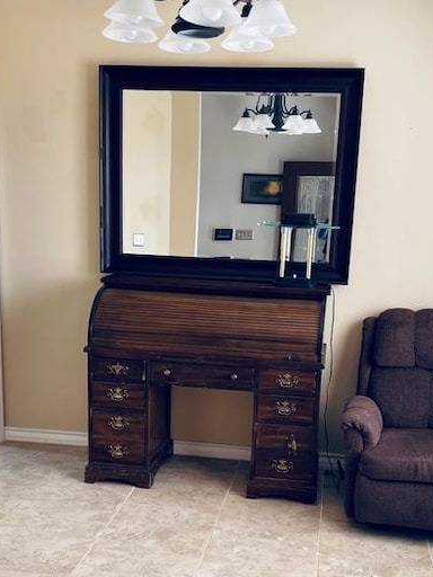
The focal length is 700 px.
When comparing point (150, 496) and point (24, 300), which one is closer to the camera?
point (150, 496)

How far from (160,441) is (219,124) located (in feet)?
5.95

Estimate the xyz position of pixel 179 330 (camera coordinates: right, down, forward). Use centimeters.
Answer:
(-19, 22, 357)

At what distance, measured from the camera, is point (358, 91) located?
12.4 ft

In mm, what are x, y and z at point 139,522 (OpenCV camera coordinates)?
(-373, 1125, 3270)

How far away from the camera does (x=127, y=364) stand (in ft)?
11.9

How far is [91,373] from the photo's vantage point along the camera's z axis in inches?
144

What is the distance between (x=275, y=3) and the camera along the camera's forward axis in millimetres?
2358

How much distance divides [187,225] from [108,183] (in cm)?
52

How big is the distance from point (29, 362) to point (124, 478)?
1.05 meters

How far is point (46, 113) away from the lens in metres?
4.11

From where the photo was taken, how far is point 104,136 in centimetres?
400

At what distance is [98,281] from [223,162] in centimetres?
100

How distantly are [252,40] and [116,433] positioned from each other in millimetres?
2115

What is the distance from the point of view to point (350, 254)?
3.87m

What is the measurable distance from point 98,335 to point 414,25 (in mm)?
2291

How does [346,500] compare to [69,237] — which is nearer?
[346,500]

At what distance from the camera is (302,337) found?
3.48 metres

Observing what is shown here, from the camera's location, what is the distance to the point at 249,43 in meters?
2.55

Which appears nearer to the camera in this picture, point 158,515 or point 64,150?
point 158,515

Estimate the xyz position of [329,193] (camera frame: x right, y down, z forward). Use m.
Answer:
(0.62, -0.51, 3.87)
